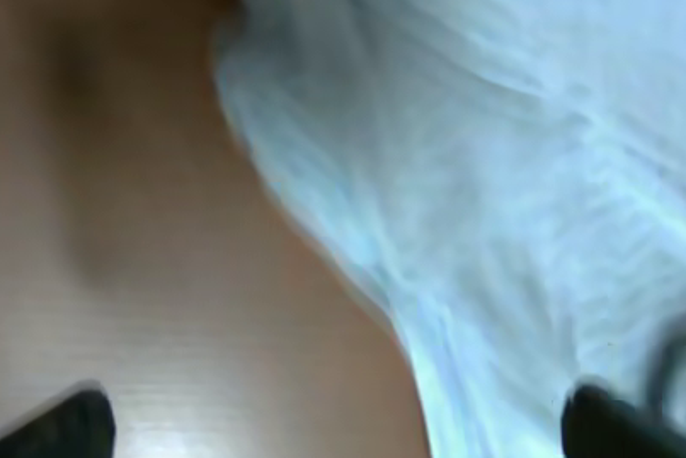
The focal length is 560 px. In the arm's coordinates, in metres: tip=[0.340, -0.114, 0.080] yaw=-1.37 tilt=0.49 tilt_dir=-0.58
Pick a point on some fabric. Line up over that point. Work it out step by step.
Fabric: at (552, 96)
Going straight down, the gripper lands at: (239, 288)
Error right in the picture: about 0.118 m
Error up in the picture: about 0.066 m
Picture right, in the arm's axes = (cos(yaw), sin(yaw)) = (cos(-1.37), sin(-1.37)) = (0.199, -0.980)
Picture up, in the arm's axes = (-sin(yaw), cos(yaw)) = (0.980, 0.199)
Move = error right * picture right + error up * picture up = 0.118 * (0.199, -0.980) + 0.066 * (0.980, 0.199) = (0.088, -0.103) m
New position = tip + move = (0.340, -0.114) + (0.088, -0.103) = (0.428, -0.217) m
Length of the move = sqrt(0.088^2 + (-0.103)^2) = 0.135 m
Lined up to begin with (within 0.02 m)? 0.135 >= 0.02, so no
